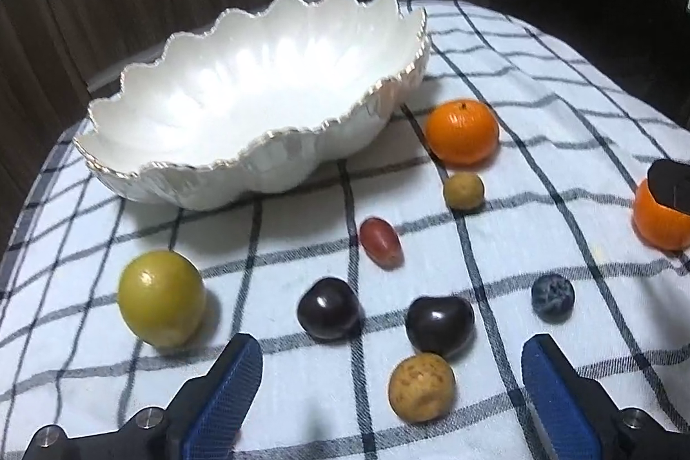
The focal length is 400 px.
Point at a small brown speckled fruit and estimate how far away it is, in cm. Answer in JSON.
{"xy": [422, 386], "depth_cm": 13.7}
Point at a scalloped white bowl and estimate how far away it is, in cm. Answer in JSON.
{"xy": [240, 107], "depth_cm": 32.4}
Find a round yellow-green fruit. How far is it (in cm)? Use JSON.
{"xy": [161, 293], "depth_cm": 15.6}
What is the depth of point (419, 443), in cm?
14.1
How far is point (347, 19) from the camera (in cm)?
33.6
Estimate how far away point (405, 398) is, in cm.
13.8
